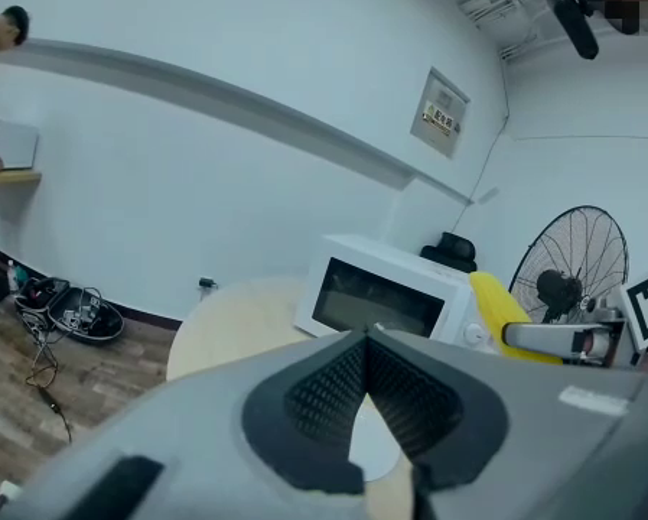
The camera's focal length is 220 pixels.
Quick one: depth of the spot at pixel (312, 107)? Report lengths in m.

About 0.98 m

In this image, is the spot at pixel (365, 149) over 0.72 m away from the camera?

Yes

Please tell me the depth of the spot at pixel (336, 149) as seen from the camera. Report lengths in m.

About 1.25 m

